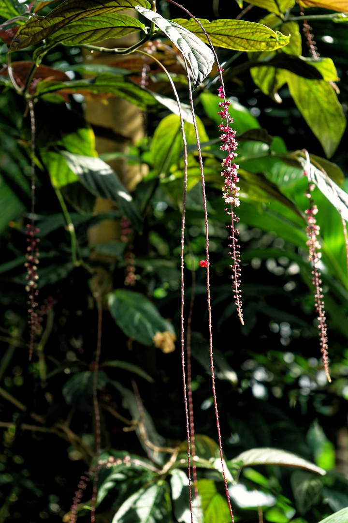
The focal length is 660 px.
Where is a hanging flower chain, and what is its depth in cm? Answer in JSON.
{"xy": [230, 192], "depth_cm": 65.1}
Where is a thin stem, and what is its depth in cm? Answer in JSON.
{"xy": [69, 227], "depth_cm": 97.3}
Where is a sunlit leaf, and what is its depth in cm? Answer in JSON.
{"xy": [236, 34], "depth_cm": 67.8}
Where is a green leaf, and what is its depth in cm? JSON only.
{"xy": [102, 89], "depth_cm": 90.2}
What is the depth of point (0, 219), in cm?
122.5
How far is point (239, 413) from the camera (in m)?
1.198
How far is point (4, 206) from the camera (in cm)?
123.0
